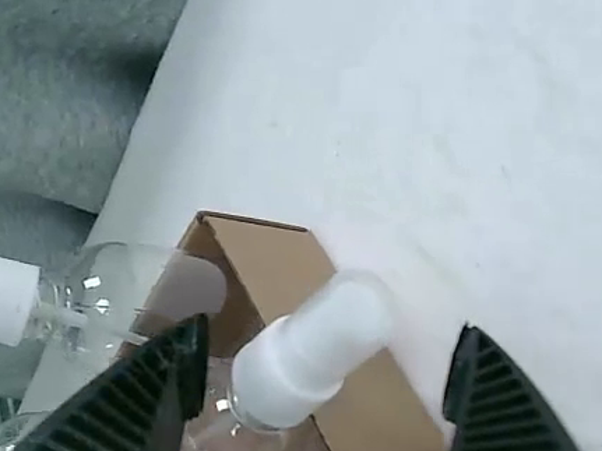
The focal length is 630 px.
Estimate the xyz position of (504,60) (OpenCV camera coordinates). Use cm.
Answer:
(6.0, -4.9, 19.7)

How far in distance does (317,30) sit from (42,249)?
278 millimetres

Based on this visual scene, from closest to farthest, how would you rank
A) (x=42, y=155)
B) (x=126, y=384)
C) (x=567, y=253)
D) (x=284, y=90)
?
(x=126, y=384) → (x=567, y=253) → (x=284, y=90) → (x=42, y=155)

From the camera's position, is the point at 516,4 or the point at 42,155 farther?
the point at 42,155

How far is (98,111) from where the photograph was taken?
0.40 meters

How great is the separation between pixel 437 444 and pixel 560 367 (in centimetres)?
4.1

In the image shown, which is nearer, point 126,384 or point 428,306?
point 126,384

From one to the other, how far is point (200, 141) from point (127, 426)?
0.798ft

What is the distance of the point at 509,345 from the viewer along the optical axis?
180 millimetres

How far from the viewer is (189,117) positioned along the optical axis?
0.34m

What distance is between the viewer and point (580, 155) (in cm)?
17.4

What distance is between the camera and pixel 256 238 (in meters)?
0.22

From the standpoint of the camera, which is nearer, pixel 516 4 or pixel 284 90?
pixel 516 4

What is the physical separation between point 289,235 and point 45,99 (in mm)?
221

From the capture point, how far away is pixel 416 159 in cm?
21.6

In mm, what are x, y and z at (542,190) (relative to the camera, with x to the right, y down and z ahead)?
(66, -9, 181)

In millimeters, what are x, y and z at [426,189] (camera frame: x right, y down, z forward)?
(41, -12, 211)

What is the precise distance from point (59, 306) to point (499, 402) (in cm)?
12.5

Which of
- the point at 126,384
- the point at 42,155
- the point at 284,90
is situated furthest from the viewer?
the point at 42,155

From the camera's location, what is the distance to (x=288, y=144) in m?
0.27

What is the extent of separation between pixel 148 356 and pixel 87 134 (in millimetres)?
313

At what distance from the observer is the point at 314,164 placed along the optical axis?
10.04 inches

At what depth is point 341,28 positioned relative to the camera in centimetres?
25.8
